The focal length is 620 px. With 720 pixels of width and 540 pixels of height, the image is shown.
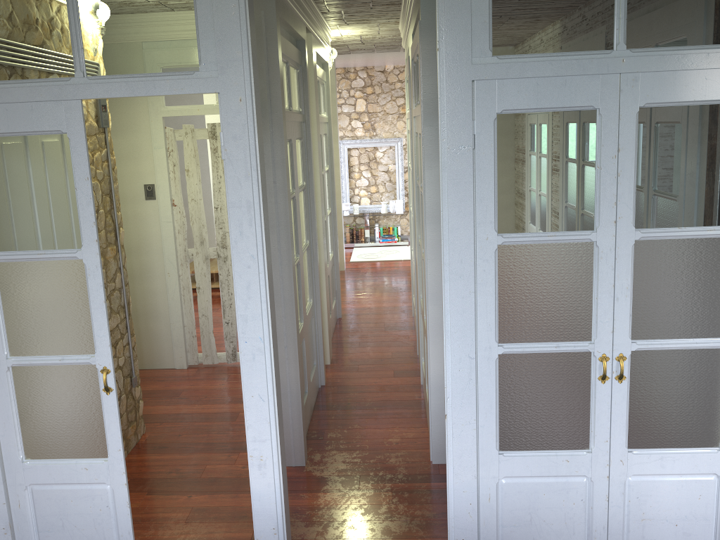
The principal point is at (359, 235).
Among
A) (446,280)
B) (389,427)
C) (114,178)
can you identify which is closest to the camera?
(446,280)

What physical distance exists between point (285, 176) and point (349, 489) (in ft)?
5.95

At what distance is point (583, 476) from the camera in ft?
8.16

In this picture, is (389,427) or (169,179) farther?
(169,179)

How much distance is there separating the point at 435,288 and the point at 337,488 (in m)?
1.28

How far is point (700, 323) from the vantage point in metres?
2.36

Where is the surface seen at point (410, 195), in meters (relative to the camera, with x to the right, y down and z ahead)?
(0.51, -0.40, 6.36)

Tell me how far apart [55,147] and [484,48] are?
163 centimetres

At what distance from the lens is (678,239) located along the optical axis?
2305mm

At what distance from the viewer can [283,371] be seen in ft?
12.2

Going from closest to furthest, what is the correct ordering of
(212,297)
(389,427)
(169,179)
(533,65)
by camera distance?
(533,65)
(389,427)
(169,179)
(212,297)

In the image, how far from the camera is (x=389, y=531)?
3.17m

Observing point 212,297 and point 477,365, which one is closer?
point 477,365

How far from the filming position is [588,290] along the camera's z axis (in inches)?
92.7

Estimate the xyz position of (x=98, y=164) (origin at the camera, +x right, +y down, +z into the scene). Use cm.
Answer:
(-159, -43, 378)

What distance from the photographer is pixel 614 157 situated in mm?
2247

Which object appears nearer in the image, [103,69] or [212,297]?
[103,69]

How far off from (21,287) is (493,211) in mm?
1861

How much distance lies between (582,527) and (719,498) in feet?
1.79

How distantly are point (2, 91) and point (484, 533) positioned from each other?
8.32 ft

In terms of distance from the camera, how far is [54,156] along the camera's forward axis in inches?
92.7

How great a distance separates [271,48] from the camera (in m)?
3.39

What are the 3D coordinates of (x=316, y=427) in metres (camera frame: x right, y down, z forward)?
(-0.30, 1.33, 4.30)
